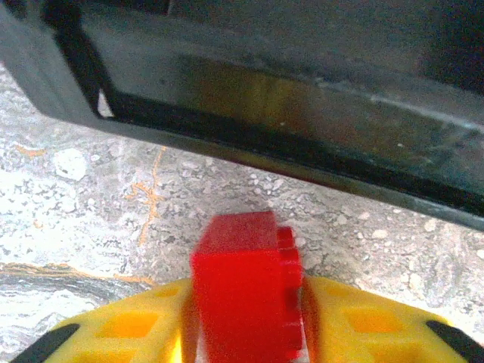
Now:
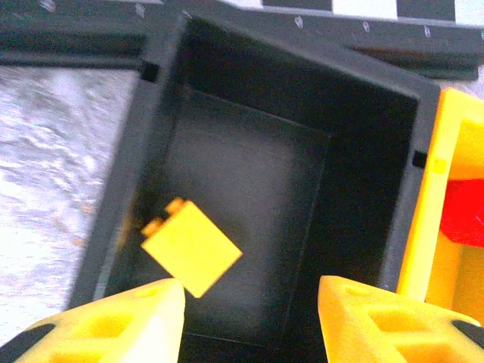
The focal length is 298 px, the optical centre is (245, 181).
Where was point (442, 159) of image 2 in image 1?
out of view
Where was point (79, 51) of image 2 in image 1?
out of view
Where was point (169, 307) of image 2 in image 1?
on the gripper
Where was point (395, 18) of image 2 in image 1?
out of view
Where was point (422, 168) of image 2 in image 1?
out of view
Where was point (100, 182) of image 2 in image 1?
out of view
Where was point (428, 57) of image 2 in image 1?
out of view
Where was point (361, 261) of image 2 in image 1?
moved
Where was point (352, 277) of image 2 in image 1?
on the gripper
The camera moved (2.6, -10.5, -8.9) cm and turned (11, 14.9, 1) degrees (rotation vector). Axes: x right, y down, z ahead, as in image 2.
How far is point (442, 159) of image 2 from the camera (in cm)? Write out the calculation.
Match in image 1: out of view, so can't triangulate
Depth: about 12.5 cm
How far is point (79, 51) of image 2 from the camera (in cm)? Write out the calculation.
Match in image 1: out of view, so can't triangulate
Depth: about 15.9 cm
